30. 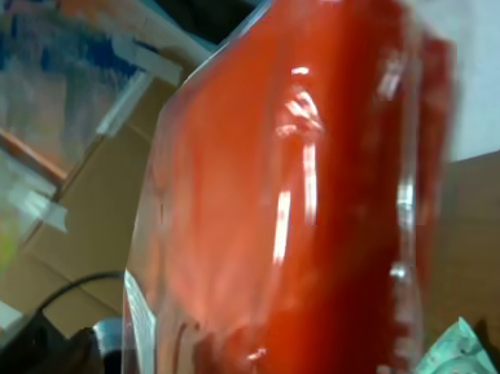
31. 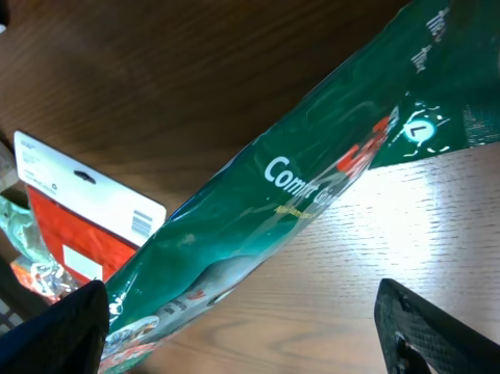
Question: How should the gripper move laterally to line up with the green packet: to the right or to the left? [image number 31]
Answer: Right

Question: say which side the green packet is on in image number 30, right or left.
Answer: Right

